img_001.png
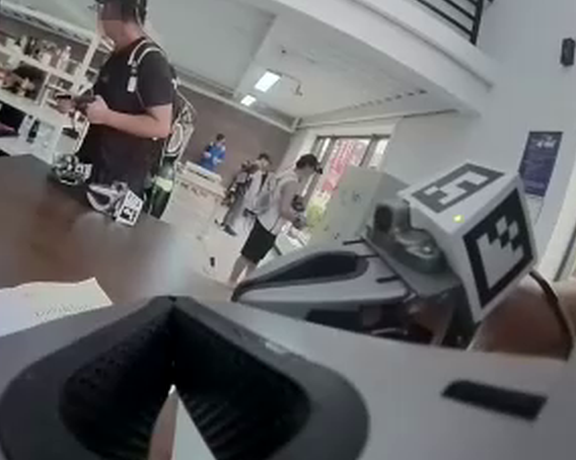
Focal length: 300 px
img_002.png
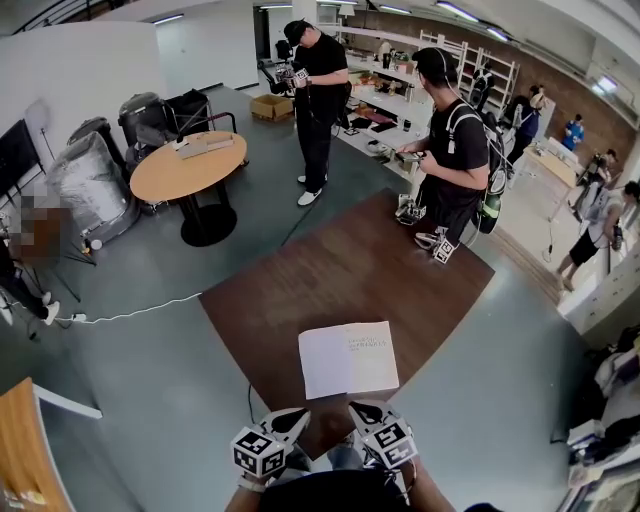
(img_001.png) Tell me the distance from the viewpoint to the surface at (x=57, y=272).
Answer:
0.52 metres
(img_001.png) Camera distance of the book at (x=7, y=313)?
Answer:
0.33 metres
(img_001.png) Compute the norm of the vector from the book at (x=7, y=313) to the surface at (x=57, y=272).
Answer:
0.21 metres
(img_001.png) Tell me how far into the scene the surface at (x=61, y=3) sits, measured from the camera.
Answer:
3.00 metres
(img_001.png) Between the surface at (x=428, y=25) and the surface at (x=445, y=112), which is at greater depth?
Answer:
The surface at (x=445, y=112)
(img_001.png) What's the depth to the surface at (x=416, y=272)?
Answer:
0.21 metres
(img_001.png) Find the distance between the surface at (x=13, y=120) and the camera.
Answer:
2.35 metres
